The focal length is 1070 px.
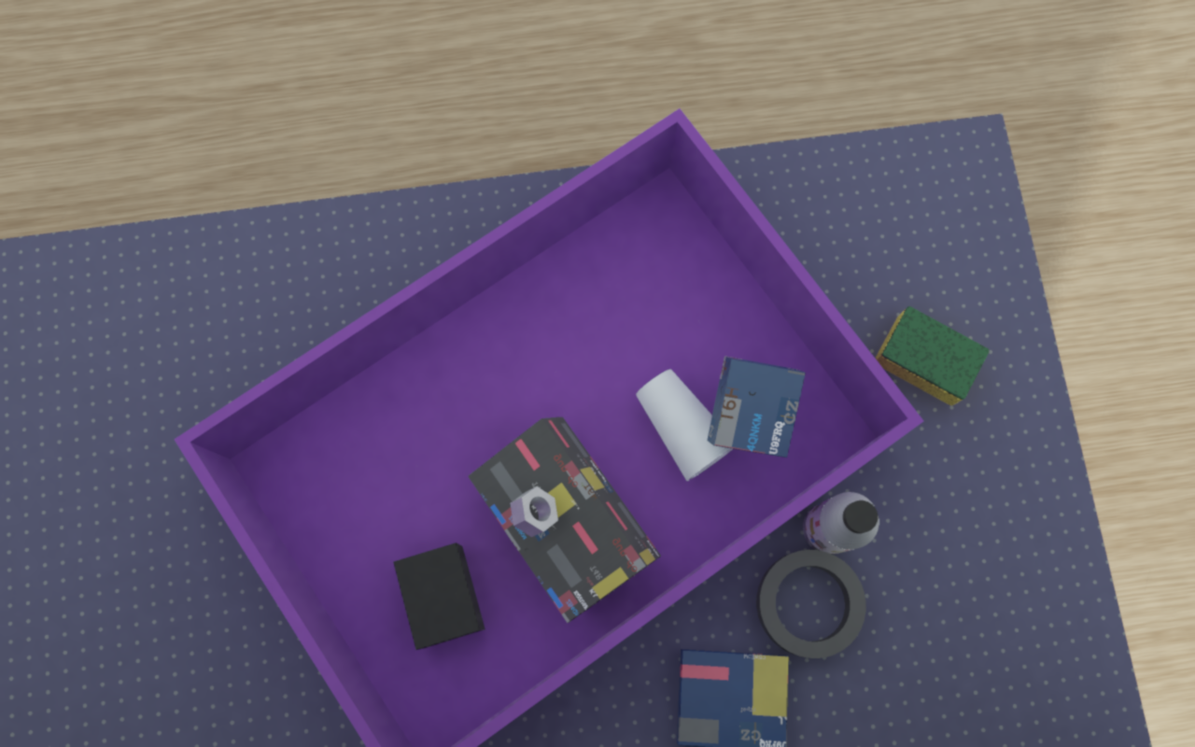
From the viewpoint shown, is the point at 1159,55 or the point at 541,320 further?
the point at 1159,55

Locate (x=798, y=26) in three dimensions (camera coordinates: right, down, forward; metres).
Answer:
(0.399, -0.688, 2.131)

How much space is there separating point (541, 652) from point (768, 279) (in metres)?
0.46

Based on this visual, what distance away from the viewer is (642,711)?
1.09 m

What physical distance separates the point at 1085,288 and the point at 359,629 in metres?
1.53

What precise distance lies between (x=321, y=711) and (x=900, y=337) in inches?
28.08

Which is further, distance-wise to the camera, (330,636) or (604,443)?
(604,443)

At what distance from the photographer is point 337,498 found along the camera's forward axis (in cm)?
113.5

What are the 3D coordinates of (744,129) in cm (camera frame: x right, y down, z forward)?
(28.5, -47.3, 208.3)

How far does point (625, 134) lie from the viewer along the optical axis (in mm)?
2079

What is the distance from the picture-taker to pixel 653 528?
3.706 ft

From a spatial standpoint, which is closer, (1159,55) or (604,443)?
(604,443)

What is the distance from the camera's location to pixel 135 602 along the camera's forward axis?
3.655 feet

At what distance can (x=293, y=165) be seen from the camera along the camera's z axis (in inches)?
81.20

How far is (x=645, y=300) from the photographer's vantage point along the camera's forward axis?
118.4cm

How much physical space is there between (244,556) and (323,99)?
122.1 cm

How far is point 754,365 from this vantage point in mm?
1057
